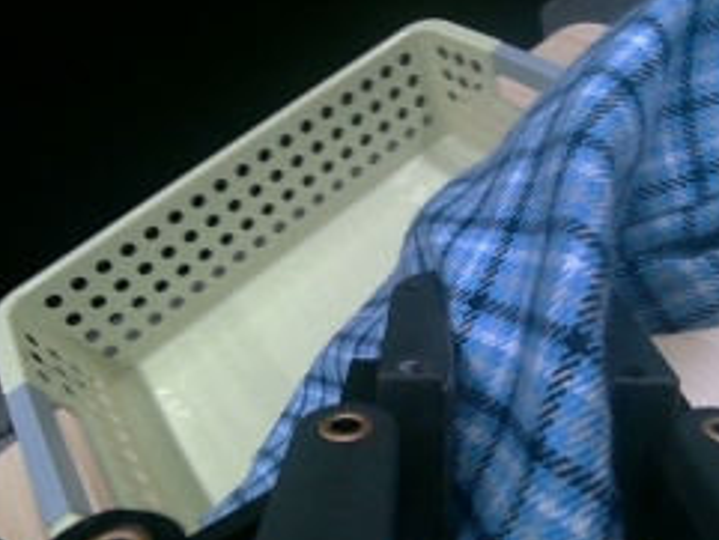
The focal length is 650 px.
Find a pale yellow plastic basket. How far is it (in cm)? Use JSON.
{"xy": [156, 341], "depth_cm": 38.3}
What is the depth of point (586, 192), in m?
0.08
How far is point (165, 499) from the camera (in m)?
0.31
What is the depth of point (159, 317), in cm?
38.1
